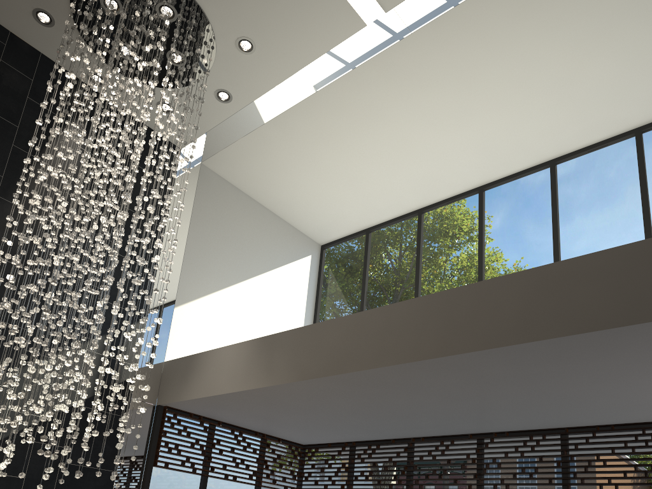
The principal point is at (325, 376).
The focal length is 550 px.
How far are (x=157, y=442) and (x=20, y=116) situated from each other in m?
3.42

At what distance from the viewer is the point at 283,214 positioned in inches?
307

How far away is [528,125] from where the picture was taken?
229 inches

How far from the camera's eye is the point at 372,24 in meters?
4.85

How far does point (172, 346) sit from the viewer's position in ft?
20.3

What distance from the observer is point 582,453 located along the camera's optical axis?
17.0 feet

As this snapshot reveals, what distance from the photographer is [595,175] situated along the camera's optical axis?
5891 millimetres

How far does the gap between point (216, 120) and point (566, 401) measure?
15.5 feet

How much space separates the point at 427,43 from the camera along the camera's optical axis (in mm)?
4989

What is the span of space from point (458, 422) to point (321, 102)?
11.9 feet

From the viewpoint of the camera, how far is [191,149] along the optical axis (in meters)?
6.64

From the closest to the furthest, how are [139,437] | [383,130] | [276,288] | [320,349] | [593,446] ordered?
[139,437]
[320,349]
[593,446]
[383,130]
[276,288]

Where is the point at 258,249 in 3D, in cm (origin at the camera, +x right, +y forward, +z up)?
(-91, 745, 172)

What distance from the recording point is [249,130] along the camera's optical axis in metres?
6.25

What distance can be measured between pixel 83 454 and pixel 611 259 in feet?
15.5

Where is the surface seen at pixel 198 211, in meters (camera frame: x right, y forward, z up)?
(-1.57, 6.73, 2.03)

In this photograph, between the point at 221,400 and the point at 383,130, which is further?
the point at 383,130

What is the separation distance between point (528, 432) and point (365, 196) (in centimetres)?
370

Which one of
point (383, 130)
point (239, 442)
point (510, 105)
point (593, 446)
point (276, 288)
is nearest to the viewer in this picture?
point (593, 446)

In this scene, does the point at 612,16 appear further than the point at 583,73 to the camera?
No

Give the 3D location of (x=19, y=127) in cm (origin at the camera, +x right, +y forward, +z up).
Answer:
(-291, 521, 236)

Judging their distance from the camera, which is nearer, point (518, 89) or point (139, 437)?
point (139, 437)

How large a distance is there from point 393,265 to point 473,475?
3085 mm
